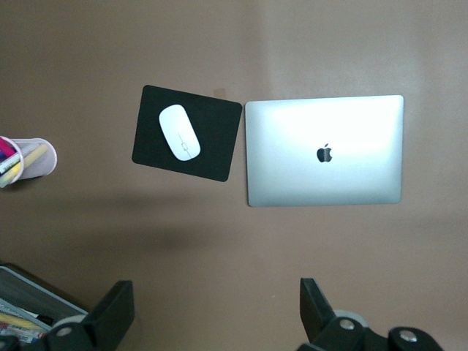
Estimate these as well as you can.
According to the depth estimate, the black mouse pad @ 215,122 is 0.570m from the camera.
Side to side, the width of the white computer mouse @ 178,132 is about 0.056m.
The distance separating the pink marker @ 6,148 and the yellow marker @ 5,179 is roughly 0.053m.
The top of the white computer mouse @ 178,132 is 0.022m above the tabletop.
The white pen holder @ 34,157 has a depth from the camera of 0.561m.
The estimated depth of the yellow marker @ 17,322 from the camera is 0.589m.
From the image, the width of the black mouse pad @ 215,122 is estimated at 0.205m.
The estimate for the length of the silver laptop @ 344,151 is 0.302m.
